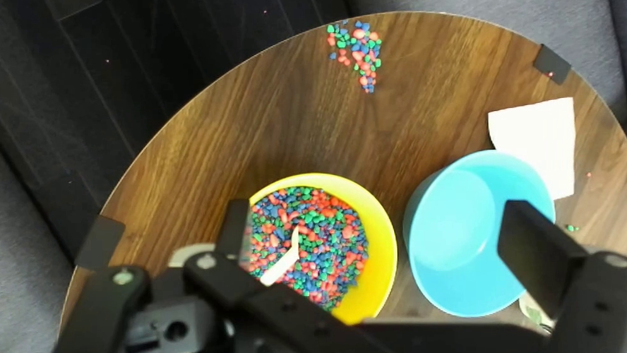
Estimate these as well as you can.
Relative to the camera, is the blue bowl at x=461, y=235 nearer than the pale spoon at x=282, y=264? No
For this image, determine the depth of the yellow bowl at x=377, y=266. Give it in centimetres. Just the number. 46.3
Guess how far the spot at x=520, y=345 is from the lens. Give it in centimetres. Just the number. 9.3
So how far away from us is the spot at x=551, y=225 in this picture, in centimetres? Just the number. 14.0
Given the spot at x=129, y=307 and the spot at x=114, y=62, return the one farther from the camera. spot at x=114, y=62
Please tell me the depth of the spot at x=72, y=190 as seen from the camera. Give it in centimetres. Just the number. 132.8
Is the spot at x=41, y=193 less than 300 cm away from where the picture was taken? Yes
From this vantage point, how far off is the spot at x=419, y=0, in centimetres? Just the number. 119.3
